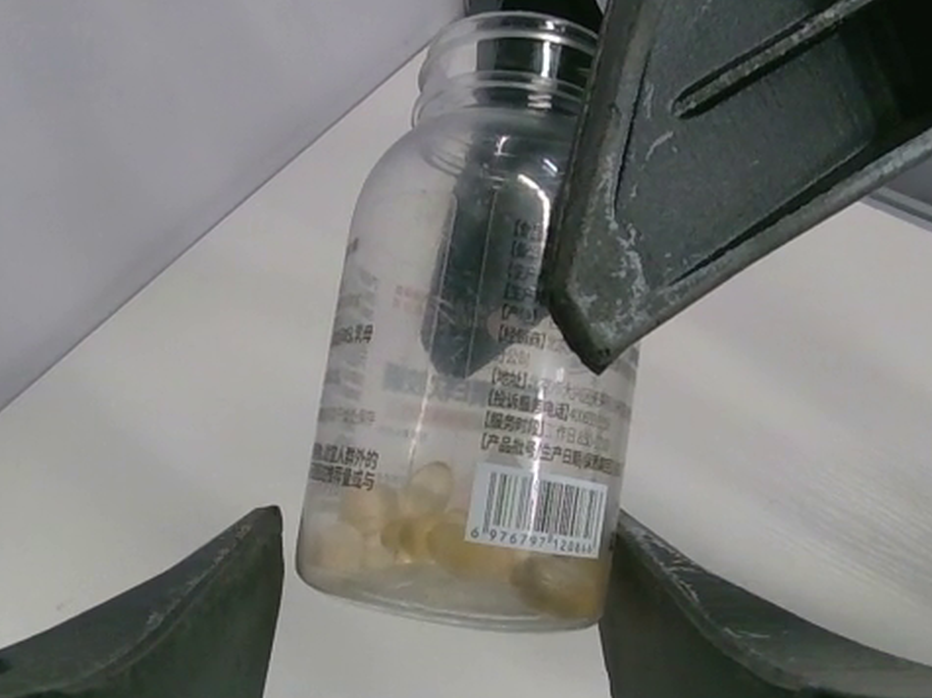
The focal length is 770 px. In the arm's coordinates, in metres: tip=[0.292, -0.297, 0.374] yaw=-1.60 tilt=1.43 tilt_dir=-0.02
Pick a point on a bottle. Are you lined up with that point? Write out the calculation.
Bottle: pixel (471, 448)
Going straight down, the gripper lands at: (436, 526)
Gap right in the image ≈ 0.010 m
Gap up in the image ≈ -0.007 m, ignoring height (the point only appears above the landing spot because of the viewpoint)
Image right, in the arm's axes = (cos(yaw), sin(yaw)) = (cos(-1.60), sin(-1.60)) = (-0.029, -1.000)
Image up, in the arm's axes = (-sin(yaw), cos(yaw)) = (1.000, -0.029)
Move = gap right × image right + gap up × image up = 0.010 × (-0.029, -1.000) + (-0.007) × (1.000, -0.029) = (-0.007, -0.010) m
New position = tip + move = (0.292, -0.297) + (-0.007, -0.010) = (0.285, -0.307) m
Distance to move = √((-0.007)² + (-0.010)²) = 0.012 m
Lined up (within 0.02 m)? 0.012 < 0.02, so yes
